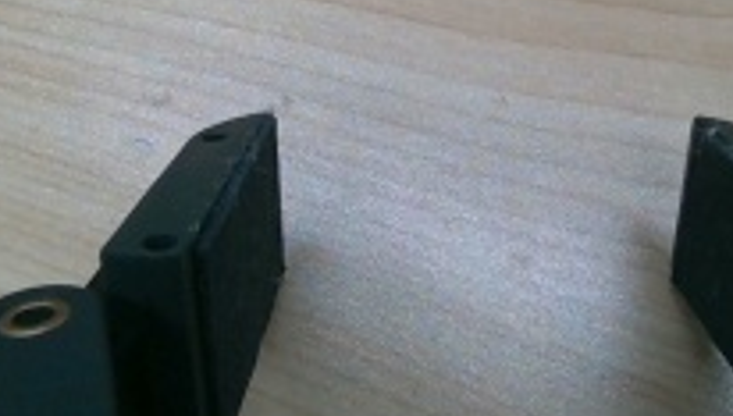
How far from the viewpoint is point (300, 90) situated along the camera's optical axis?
12.2cm

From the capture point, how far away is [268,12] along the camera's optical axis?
0.13 meters

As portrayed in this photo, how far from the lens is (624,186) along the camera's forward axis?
0.11 metres

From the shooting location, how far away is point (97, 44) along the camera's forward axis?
5.03 inches

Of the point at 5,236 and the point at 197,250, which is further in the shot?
the point at 5,236

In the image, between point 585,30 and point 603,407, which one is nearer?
point 603,407

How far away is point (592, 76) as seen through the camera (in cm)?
12.0

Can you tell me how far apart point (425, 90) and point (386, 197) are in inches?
0.77

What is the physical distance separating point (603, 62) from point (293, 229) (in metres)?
0.06

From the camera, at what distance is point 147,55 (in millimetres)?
126

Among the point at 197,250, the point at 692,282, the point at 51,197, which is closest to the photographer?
the point at 197,250

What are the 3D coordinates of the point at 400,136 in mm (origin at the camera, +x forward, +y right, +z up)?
(117, 5, 11)

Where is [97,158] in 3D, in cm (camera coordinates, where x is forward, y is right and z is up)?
(11.9, -4.0, 0.8)

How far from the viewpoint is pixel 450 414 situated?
0.10 meters

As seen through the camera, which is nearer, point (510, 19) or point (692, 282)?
point (692, 282)

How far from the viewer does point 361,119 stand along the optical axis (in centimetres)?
11.9

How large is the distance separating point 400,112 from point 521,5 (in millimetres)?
29

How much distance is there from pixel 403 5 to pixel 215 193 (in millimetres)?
65

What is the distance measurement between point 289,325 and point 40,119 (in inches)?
2.06

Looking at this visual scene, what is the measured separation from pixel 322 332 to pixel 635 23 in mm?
72

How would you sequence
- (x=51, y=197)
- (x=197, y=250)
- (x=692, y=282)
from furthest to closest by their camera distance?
1. (x=51, y=197)
2. (x=692, y=282)
3. (x=197, y=250)

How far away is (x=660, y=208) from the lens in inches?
4.33

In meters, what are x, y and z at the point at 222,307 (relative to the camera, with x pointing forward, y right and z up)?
(0.073, -0.013, -0.009)
